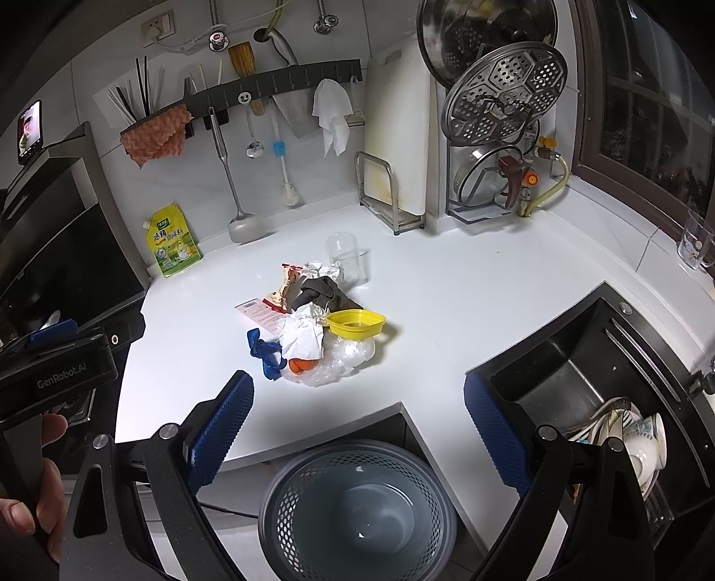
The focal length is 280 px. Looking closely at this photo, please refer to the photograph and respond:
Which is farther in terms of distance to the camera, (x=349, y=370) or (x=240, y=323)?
(x=240, y=323)

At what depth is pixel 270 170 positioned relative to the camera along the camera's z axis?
2.042 feet

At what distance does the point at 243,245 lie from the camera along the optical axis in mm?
680

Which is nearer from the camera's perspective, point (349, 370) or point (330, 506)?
point (349, 370)

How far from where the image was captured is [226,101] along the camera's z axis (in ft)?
1.40

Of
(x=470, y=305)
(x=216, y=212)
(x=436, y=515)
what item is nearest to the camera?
(x=436, y=515)

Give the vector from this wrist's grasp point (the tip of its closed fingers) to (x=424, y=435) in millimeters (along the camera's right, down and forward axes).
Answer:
(76, 117, 162)

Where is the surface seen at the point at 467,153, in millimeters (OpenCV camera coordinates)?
(229, -320, 483)

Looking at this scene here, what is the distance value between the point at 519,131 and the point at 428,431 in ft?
2.04

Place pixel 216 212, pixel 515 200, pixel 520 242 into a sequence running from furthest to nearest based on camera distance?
pixel 216 212 > pixel 520 242 > pixel 515 200

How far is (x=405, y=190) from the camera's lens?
1.713 feet

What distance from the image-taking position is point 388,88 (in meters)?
0.46

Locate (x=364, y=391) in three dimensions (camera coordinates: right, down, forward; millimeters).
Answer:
(8, 113, 344)

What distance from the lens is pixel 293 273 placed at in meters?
0.51

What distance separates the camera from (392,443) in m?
0.38

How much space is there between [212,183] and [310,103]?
1.033ft

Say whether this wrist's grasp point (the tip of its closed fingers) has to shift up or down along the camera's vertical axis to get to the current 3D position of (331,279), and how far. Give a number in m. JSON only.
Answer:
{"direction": "up", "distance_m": 0.076}

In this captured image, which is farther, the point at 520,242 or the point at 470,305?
the point at 520,242

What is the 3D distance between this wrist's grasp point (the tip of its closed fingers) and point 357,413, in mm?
217

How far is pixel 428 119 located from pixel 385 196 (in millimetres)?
231

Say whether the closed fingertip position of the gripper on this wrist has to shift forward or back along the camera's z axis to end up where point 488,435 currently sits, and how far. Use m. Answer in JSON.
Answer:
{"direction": "back", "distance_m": 0.044}

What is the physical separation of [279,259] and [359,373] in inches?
13.88

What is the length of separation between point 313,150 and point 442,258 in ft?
1.42

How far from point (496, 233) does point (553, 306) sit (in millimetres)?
255

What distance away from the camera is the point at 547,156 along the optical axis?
468 millimetres

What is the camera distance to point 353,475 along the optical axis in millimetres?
438

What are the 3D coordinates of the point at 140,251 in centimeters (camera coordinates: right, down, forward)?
(-62.1, -15.1, 58.9)
